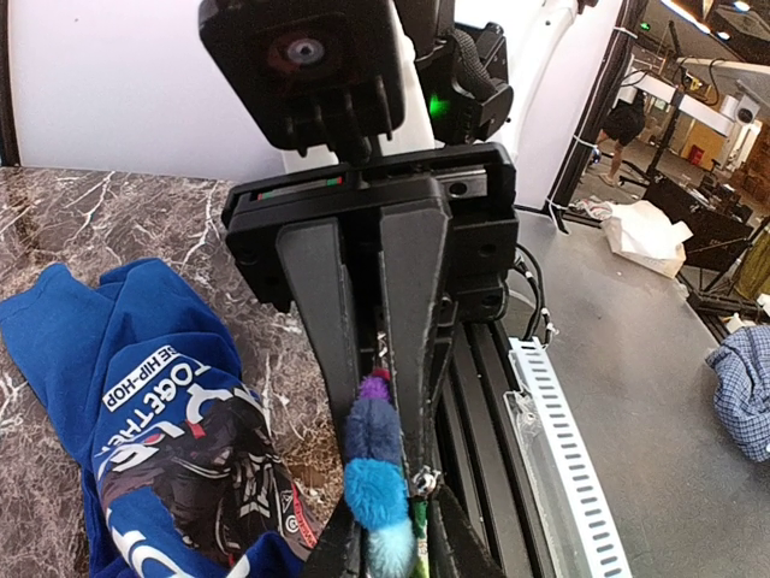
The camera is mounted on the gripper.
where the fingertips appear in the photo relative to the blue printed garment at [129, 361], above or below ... below
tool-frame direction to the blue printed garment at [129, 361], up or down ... down
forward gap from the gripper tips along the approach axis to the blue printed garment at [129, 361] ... 12.3 cm
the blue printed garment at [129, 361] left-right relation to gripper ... left
